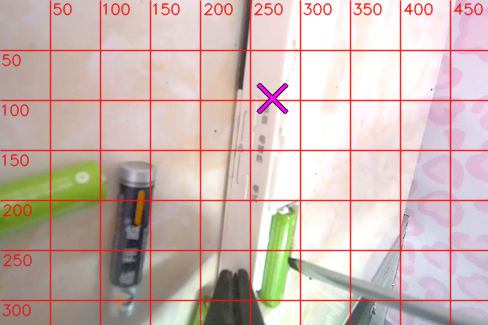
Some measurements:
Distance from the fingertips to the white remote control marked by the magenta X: 6.9 centimeters.
